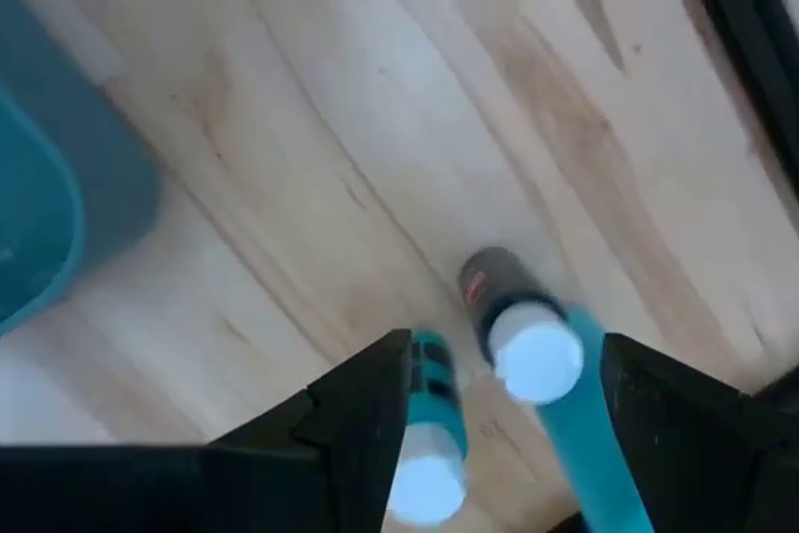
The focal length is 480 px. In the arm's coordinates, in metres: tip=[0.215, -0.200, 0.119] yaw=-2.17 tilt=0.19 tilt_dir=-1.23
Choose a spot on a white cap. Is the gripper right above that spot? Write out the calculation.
White cap: pixel (537, 348)
Going straight down, the gripper lands at: (458, 250)
Gap right in the image ≈ 0.015 m
Gap up in the image ≈ -0.013 m
Image right, in the arm's axes = (cos(yaw), sin(yaw)) = (cos(-2.17), sin(-2.17)) = (-0.564, -0.826)
Image up, in the arm's axes = (-sin(yaw), cos(yaw)) = (0.826, -0.564)
Move = gap right × image right + gap up × image up = 0.015 × (-0.564, -0.826) + (-0.013) × (0.826, -0.564) = (-0.019, -0.005) m
Target = tip + move = (0.215, -0.200) + (-0.019, -0.005) = (0.196, -0.205) m
Distance to move = √((-0.019)² + (-0.005)²) = 0.01965 m
Lined up (within 0.02 m)? 0.01965 < 0.02, so yes
